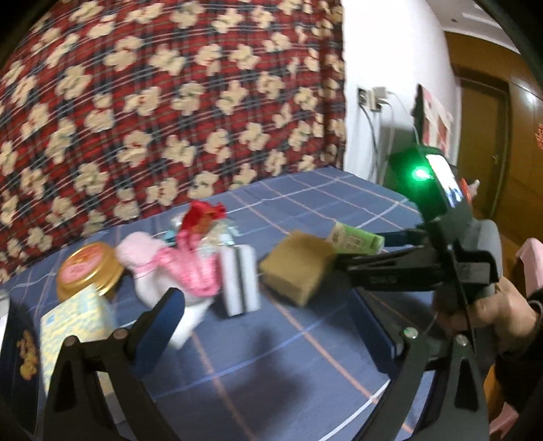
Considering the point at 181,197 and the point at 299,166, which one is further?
the point at 299,166

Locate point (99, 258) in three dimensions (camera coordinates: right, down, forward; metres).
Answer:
(-0.209, 0.033, 0.199)

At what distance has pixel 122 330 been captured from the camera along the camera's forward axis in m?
0.065

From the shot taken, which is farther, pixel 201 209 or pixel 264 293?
pixel 201 209

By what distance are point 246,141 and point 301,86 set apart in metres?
0.235

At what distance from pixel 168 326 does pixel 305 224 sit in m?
0.288

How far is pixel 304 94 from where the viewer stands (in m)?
0.481

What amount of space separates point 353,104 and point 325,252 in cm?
68.4

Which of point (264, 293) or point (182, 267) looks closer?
point (182, 267)

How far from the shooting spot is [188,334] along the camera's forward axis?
0.166 m

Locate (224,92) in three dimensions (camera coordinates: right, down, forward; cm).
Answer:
(-9.1, -31.1, 38.0)

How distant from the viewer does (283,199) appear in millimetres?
432

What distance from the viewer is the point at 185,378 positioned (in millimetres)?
135

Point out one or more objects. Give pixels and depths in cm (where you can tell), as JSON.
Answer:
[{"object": "dark container", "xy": [19, 356]}, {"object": "tan sponge", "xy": [299, 271], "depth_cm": 19.1}, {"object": "yellow tissue box", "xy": [75, 326]}, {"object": "white sponge", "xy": [239, 280], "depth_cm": 17.2}, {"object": "gold-lidded tin", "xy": [88, 271], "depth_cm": 17.8}]

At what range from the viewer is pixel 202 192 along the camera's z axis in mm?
468

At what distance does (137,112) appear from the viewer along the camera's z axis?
290mm

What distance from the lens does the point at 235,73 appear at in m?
0.366

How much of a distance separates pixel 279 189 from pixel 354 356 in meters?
0.403
